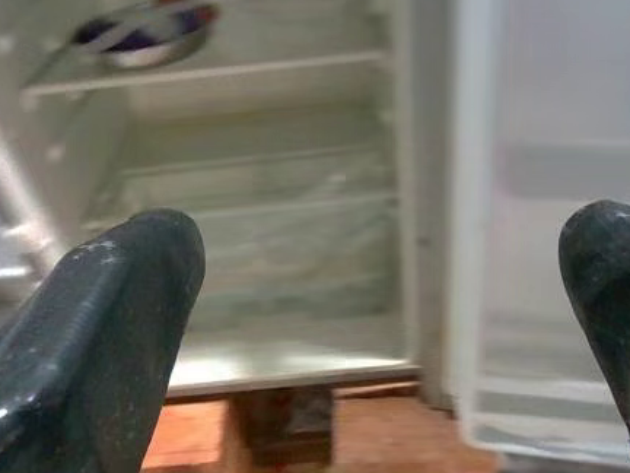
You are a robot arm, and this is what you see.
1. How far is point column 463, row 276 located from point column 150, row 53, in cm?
38.9 centimeters.
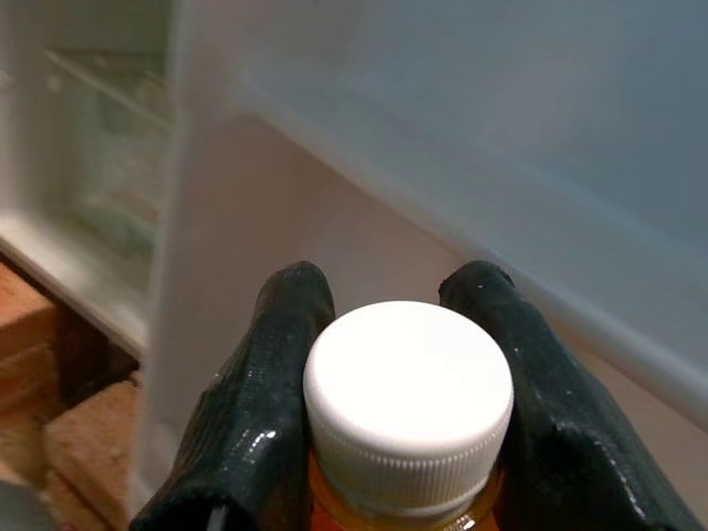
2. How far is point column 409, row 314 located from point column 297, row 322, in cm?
1.8 centimeters.
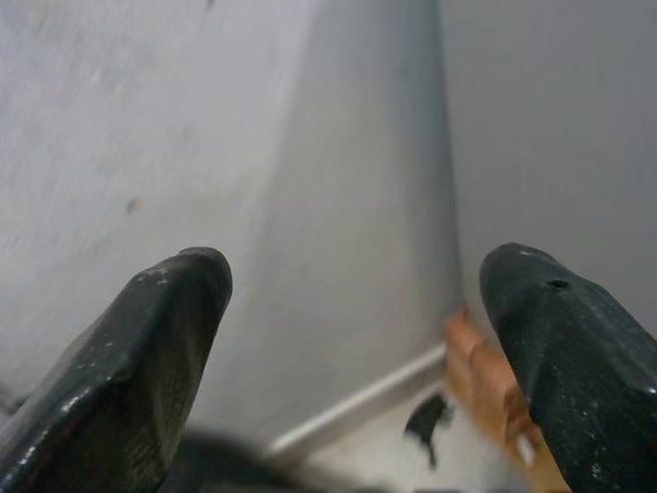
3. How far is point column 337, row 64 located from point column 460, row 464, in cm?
77.5 centimeters.
